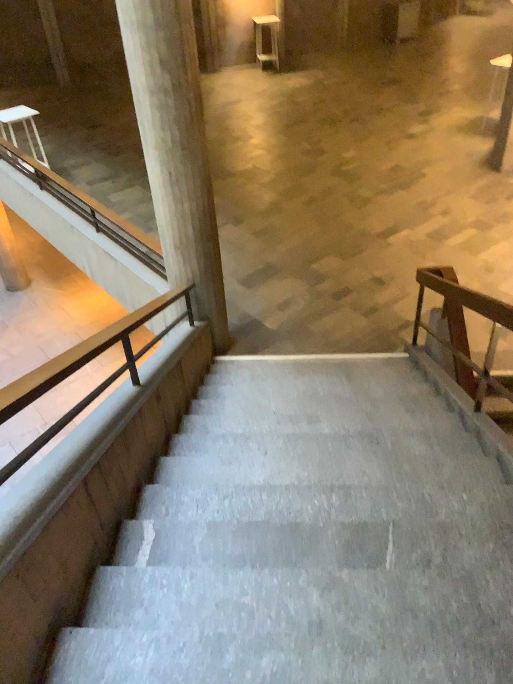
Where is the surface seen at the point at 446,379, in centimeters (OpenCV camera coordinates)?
(152, 36, 451)

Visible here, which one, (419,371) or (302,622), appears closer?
(302,622)

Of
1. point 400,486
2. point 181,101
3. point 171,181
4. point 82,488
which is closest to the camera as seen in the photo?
point 82,488

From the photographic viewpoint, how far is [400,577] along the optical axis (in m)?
2.18

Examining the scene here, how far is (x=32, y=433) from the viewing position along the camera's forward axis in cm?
212

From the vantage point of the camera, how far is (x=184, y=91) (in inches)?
171

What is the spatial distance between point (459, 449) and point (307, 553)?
1.41 meters

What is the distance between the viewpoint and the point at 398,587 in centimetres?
212

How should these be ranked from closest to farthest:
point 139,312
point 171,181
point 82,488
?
point 82,488 → point 139,312 → point 171,181

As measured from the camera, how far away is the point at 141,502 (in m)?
2.81

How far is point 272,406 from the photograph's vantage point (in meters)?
4.18

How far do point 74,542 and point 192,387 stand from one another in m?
2.48

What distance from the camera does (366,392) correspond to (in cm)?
438

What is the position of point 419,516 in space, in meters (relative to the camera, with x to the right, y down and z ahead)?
(0.75, 0.83, 2.60)

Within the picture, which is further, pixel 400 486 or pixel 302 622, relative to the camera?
pixel 400 486

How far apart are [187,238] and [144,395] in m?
2.14

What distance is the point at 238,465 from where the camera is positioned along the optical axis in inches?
126

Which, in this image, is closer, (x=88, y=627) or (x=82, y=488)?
(x=88, y=627)

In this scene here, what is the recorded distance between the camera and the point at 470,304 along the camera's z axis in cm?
371

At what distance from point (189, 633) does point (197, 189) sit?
3632 millimetres

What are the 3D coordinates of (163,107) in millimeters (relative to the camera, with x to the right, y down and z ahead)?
(-711, -1753, 4363)

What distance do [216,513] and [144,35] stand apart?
10.8 feet

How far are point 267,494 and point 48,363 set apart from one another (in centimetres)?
128
